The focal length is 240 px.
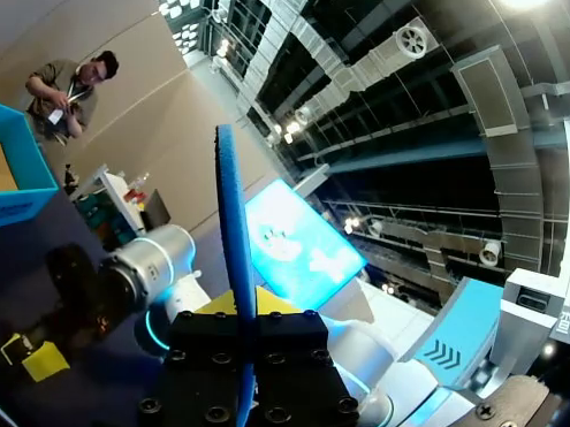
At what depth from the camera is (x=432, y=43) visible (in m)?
2.401

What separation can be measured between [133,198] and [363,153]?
5.618 m

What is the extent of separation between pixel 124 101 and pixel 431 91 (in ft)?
15.708

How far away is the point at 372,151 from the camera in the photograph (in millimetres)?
5677

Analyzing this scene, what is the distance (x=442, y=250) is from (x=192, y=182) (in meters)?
6.366

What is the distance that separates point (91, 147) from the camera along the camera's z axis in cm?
190.2

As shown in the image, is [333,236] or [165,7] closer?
[333,236]

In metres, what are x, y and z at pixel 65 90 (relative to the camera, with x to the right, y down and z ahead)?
(-1.370, -0.766, 0.910)

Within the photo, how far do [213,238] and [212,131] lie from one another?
1.049 metres

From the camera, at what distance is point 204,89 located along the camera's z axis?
222.7 cm

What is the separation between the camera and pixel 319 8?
354.3cm

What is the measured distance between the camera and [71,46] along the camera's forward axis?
1030 mm

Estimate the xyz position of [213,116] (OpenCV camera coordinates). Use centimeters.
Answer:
(-70.5, -97.5, 224.2)

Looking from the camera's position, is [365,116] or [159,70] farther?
[365,116]

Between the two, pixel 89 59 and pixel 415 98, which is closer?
pixel 89 59

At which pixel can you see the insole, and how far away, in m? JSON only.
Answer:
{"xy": [234, 236], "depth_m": 0.086}

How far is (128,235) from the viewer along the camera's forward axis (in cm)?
147.1

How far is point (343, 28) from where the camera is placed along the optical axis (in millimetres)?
3610
